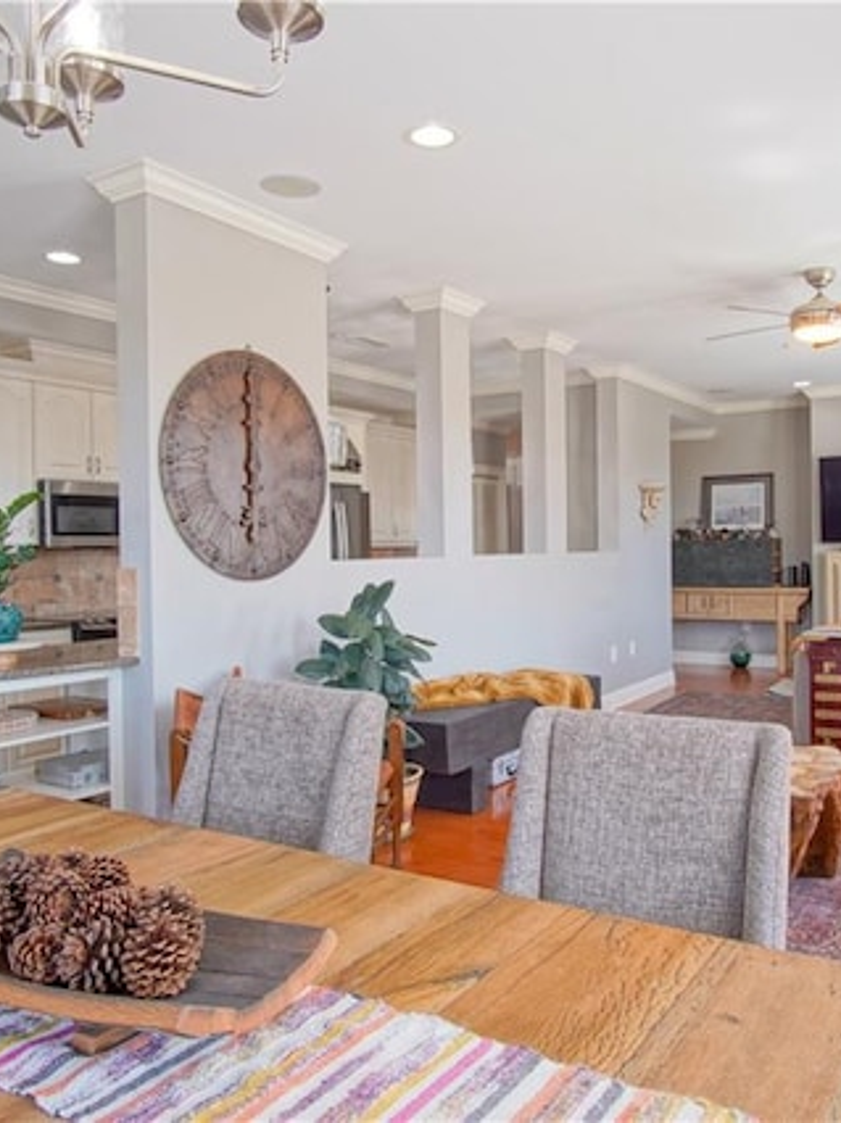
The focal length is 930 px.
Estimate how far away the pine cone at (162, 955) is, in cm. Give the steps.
Edge pixels: (162, 911), (162, 999)
Physical span ≈ 8.5 cm
Span in pixels = 999 - 911 = 88 px
Depth = focal length · physical span / span in pixels = 930 · 8.5 / 88 = 89.8 cm
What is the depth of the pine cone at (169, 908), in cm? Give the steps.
Edge pixels: (137, 905), (202, 913)
Physical span ≈ 6.8 cm
Span in pixels = √((202 - 137)² + (913 - 905)²) = 65 px
Depth = focal length · physical span / span in pixels = 930 · 6.8 / 65 = 97.3 cm
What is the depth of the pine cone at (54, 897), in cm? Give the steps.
Edge pixels: (73, 868), (28, 925)
Physical span ≈ 7.5 cm
Span in pixels = √((73 - 28)² + (925 - 868)²) = 73 px
Depth = focal length · physical span / span in pixels = 930 · 7.5 / 73 = 95.5 cm
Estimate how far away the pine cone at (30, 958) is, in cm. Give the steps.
Edge pixels: (37, 925), (37, 983)
Physical span ≈ 5.7 cm
Span in pixels = 983 - 925 = 58 px
Depth = focal length · physical span / span in pixels = 930 · 5.7 / 58 = 91.4 cm
